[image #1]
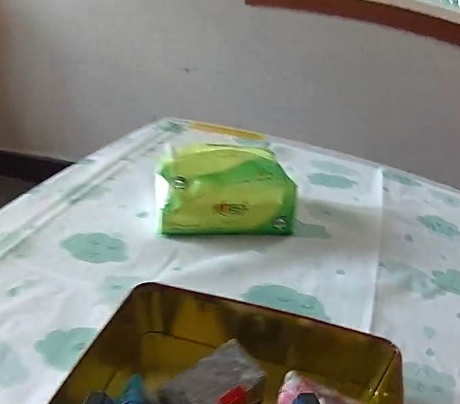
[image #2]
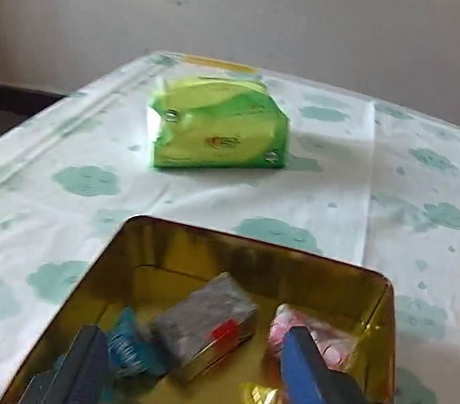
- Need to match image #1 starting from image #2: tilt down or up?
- Up
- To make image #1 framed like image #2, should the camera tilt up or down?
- Down
